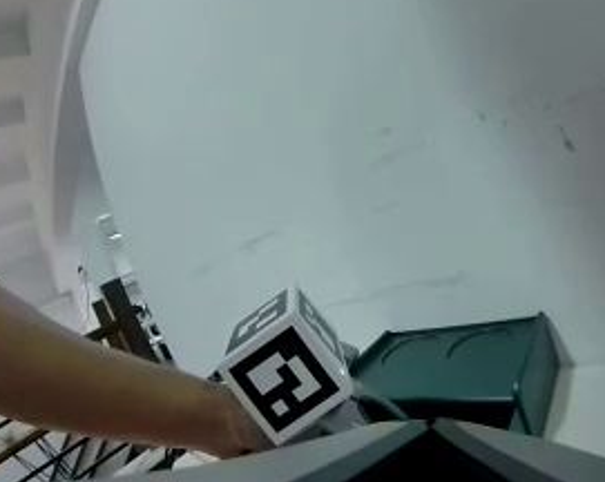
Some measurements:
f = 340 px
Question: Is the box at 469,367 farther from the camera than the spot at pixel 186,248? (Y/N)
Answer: N

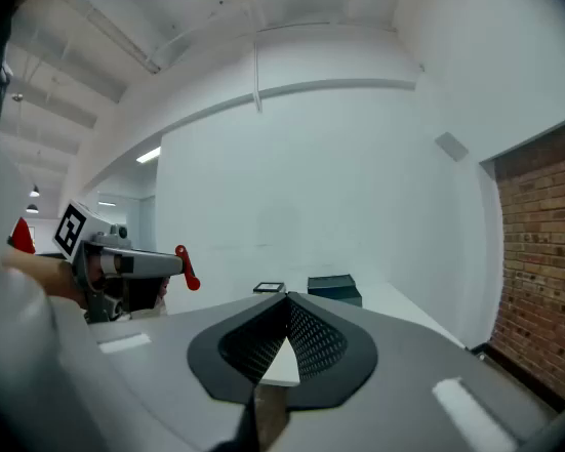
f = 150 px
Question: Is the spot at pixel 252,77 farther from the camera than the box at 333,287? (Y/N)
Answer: Y

